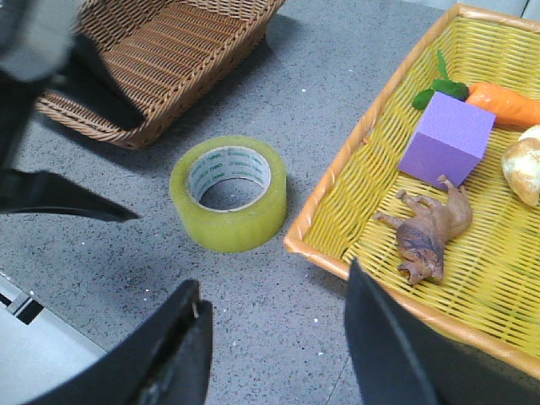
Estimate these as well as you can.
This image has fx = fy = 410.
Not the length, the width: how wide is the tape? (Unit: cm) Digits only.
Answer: 10.8
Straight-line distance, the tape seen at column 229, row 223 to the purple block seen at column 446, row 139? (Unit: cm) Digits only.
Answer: 20.8
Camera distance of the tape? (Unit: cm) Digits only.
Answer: 36.3
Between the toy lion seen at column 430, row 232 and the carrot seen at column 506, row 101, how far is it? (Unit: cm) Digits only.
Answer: 19.0
